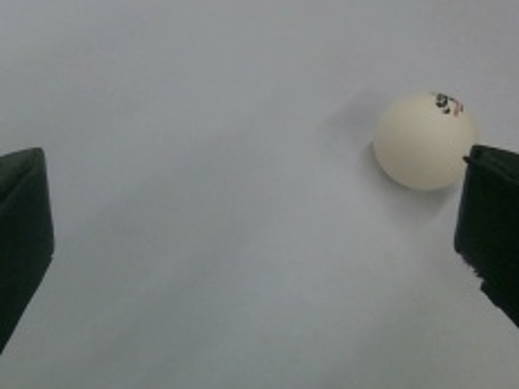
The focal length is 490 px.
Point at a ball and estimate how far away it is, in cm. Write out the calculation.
Pixel: (428, 141)
Edges: (403, 183), (444, 94)
Span in pixels = √((444 - 403)² + (183 - 94)²) = 98 px
True span ≈ 3.8 cm
Depth = focal length · true span / span in pixels = 490 · 3.8 / 98 = 19.0 cm
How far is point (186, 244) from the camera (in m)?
0.18
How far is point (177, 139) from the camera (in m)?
0.20
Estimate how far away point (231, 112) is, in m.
0.21
